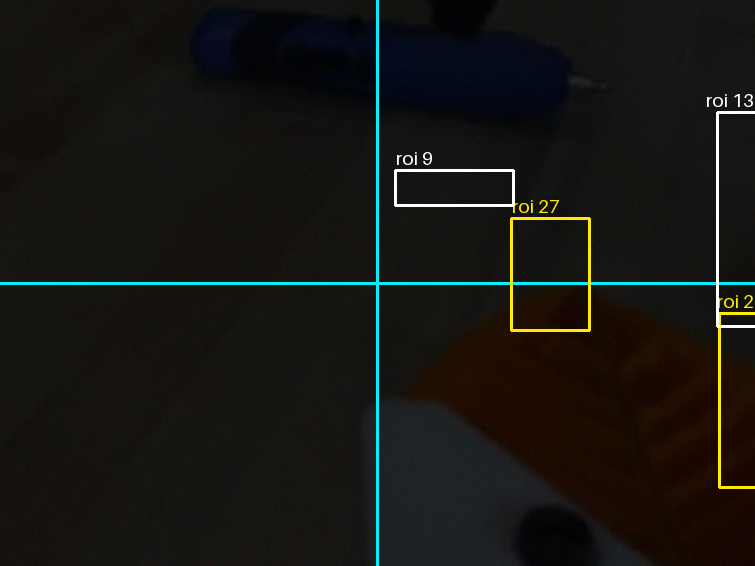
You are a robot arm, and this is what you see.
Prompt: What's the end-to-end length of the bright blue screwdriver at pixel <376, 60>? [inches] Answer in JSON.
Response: {"answer_in": 9.1}

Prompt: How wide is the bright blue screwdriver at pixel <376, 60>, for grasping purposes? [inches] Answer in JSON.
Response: {"answer_in": 1.7}

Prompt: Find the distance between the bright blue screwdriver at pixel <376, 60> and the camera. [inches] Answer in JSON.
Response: {"answer_in": 23.6}

